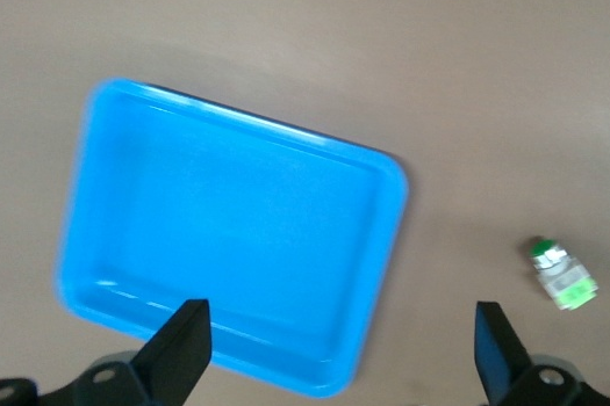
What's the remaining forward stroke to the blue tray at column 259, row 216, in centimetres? 31.0 cm
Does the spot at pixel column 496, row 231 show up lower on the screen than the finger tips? no
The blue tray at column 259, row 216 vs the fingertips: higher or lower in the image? higher
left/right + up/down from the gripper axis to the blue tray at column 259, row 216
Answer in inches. 4.2 in to the left, then 1.1 in down
